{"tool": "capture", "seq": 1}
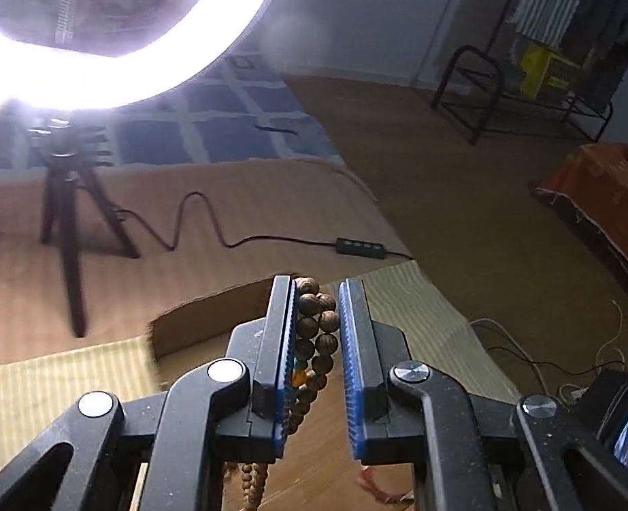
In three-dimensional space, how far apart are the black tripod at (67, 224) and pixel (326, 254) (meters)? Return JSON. {"answer_m": 0.32}
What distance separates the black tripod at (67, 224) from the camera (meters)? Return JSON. {"answer_m": 0.31}
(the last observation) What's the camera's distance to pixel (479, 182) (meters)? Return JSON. {"answer_m": 1.52}
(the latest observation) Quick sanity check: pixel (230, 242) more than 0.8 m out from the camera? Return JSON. {"answer": false}
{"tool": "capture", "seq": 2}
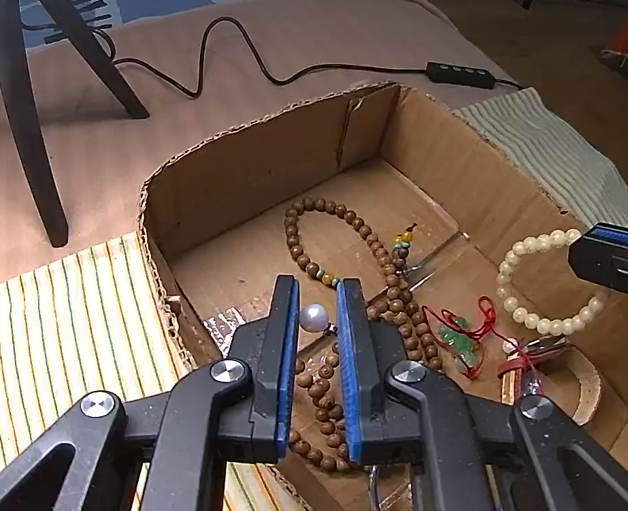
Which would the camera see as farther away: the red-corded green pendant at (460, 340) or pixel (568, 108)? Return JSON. {"answer": "pixel (568, 108)"}
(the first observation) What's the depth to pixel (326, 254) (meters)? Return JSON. {"answer_m": 0.53}
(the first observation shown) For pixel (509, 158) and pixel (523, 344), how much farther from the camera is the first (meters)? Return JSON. {"answer_m": 0.79}
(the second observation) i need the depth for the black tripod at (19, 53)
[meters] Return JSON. {"answer_m": 0.16}
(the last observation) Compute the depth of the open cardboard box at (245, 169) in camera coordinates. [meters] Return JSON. {"answer_m": 0.20}
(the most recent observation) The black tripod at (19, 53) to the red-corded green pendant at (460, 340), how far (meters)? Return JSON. {"answer_m": 0.27}
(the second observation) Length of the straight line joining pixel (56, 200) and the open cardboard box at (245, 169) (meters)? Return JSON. {"answer_m": 0.12}
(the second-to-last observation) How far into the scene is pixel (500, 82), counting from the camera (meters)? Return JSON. {"answer_m": 1.54}
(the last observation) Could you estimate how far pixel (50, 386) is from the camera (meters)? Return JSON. {"answer_m": 0.17}
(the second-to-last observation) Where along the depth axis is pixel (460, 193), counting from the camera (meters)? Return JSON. {"answer_m": 1.42}
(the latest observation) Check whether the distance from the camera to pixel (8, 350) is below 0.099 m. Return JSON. {"answer": false}
